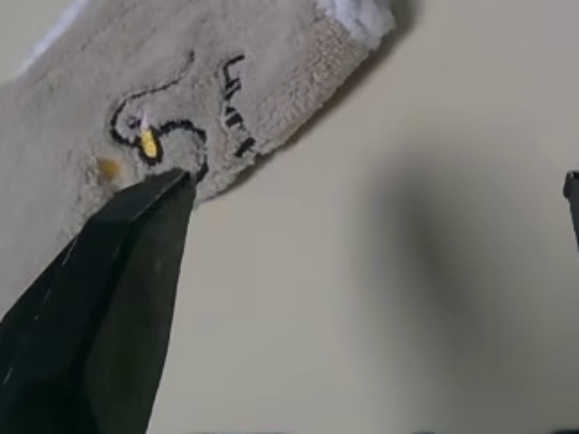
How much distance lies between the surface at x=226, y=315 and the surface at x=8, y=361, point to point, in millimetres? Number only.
103
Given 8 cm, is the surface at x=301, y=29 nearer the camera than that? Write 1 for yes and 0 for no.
0
